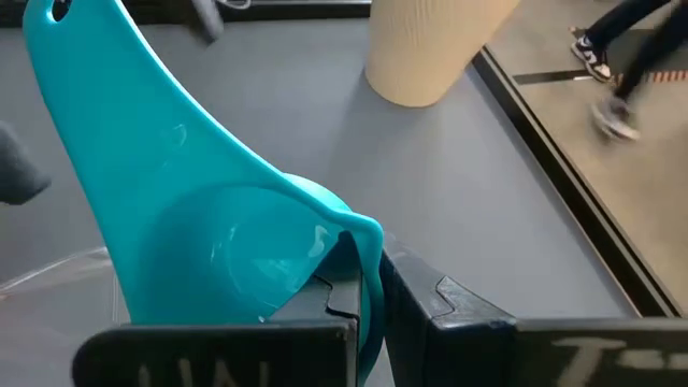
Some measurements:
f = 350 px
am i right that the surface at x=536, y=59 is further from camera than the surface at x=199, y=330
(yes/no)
yes

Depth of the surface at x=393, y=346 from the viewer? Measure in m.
Depth: 0.080m.

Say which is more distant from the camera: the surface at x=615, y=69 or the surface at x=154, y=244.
The surface at x=615, y=69 is the farther one.

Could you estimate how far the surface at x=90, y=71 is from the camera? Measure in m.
Estimated at 0.080m.

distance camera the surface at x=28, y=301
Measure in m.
The surface at x=28, y=301 sits about 0.214m away.

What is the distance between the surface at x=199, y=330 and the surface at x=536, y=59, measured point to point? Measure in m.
My estimate is 2.446m.

